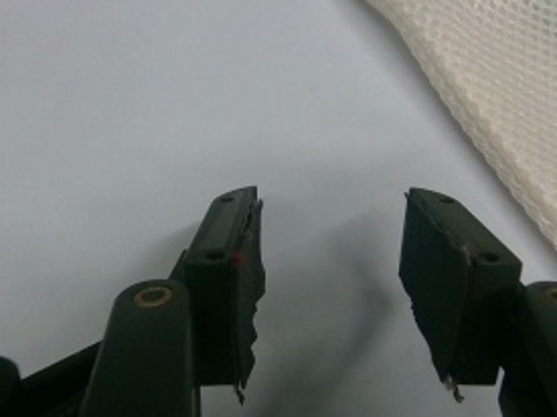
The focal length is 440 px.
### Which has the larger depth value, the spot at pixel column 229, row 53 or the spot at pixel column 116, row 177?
The spot at pixel column 229, row 53.

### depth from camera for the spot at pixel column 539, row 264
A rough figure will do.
Approximately 12 cm.

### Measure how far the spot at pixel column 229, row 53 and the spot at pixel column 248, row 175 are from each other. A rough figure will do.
Approximately 5 cm.

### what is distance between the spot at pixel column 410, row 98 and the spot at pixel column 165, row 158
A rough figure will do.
Approximately 8 cm.

